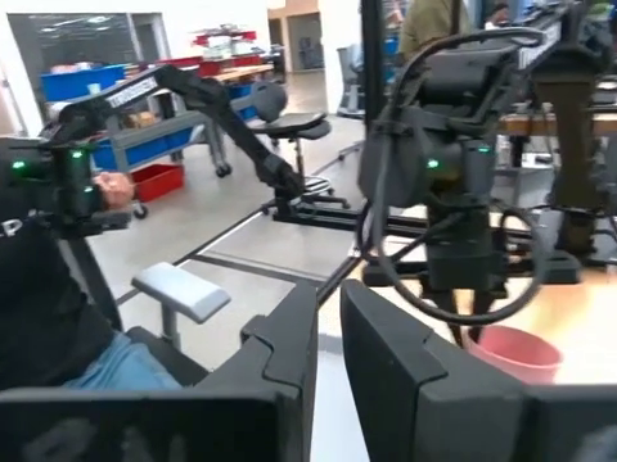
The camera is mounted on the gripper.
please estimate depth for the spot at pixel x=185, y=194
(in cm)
407.5 centimeters
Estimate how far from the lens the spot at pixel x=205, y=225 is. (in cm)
332.3 centimeters
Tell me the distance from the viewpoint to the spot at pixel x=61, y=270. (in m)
0.760 meters
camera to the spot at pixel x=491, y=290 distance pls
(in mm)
371 millimeters
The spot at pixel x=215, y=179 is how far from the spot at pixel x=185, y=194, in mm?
446 millimeters
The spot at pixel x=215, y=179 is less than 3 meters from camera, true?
nope
